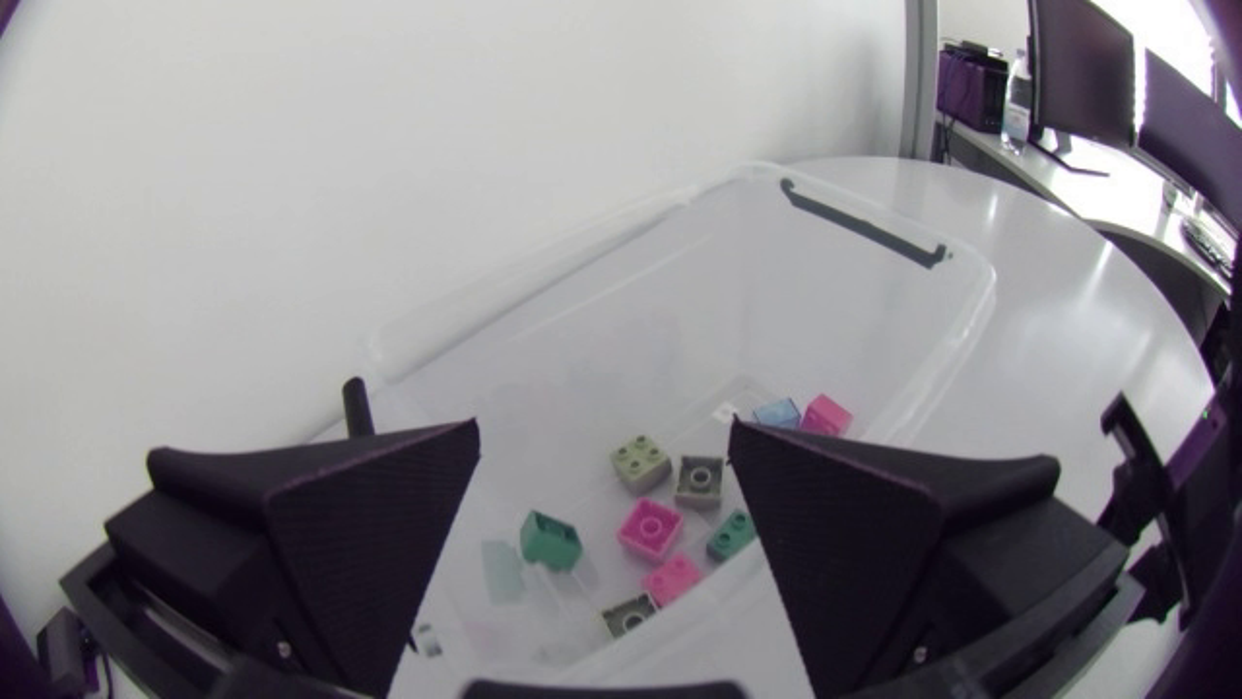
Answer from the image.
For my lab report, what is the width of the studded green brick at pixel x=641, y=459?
Something like 3.5 centimeters.
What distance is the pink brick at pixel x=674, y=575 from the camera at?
Roughly 22.2 centimeters.
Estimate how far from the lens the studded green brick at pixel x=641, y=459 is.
The studded green brick at pixel x=641, y=459 sits about 28.9 centimeters away.
